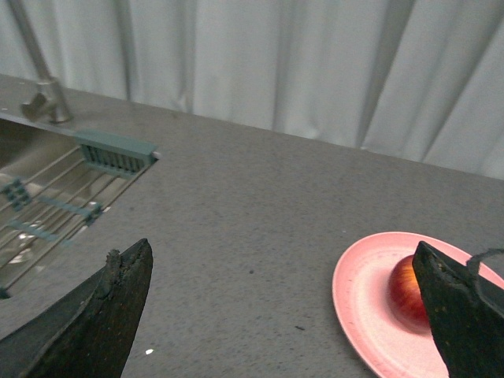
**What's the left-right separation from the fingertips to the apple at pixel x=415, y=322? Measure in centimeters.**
For the apple at pixel x=415, y=322: 16.5 cm right.

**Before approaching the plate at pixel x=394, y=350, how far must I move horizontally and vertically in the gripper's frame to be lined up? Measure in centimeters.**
You'd move 14.7 cm right and 25.3 cm down.

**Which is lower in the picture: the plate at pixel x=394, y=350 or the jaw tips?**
In the picture, the plate at pixel x=394, y=350 appears lower than the jaw tips.

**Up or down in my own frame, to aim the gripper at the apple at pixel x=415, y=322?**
Move down.

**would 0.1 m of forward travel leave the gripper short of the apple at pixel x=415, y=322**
Yes.

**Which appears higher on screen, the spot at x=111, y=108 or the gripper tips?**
In the shot, the spot at x=111, y=108 appears higher than the gripper tips.

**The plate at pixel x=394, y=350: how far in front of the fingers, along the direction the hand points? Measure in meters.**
Roughly 0.130 m.

